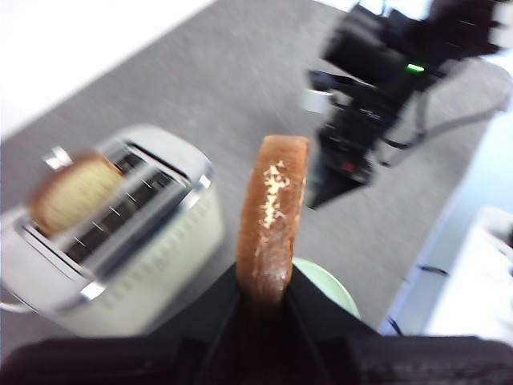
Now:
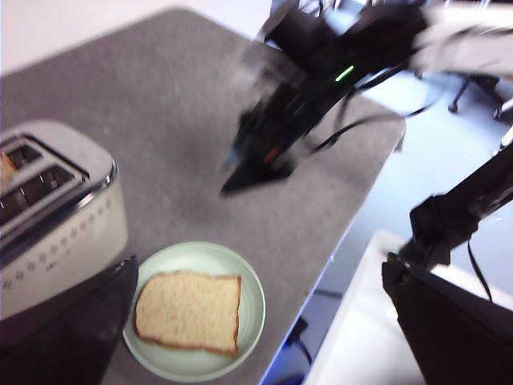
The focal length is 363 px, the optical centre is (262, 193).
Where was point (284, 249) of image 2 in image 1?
[380, 234]
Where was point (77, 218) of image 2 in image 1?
[183, 219]
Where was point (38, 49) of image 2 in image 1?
[122, 47]
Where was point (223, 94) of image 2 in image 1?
[301, 70]
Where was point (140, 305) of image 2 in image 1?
hidden
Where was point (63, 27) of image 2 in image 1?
[142, 22]
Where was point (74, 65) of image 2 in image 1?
[157, 59]
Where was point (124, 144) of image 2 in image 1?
[210, 135]
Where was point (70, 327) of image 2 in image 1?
on the gripper
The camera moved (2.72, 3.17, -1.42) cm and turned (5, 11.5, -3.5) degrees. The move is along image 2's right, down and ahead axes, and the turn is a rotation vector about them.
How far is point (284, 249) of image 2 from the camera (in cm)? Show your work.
Match in image 1: (380, 234)
Lens distortion: small
Without the rotation = (380, 234) rotated by (-5, -11.5, 3.5) degrees = (301, 269)
Shift in y = 269 − 249 = 20 px
Pixels from centre = 269 − 193 = 76 px
Depth = (focal length × move down − pixels from centre × move ahead) ÷ shift = (363 × 3.17 − 76 × (-1.42)) ÷ 20 = (1150.71 − (-107.92)) ÷ 20 = 1258.63 ÷ 20 = 62.9 cm
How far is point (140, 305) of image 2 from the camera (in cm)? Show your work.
Match in image 1: hidden, so can't triangulate
Depth by eye ≈ 50.8 cm
